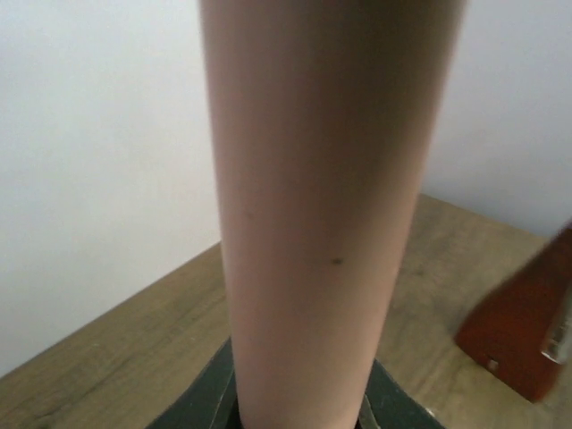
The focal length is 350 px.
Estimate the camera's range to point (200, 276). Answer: 539 millimetres
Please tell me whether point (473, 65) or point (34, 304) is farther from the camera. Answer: Point (473, 65)
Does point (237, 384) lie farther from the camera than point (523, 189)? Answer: No
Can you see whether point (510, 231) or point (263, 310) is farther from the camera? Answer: Point (510, 231)
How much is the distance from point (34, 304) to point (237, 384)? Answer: 440 millimetres
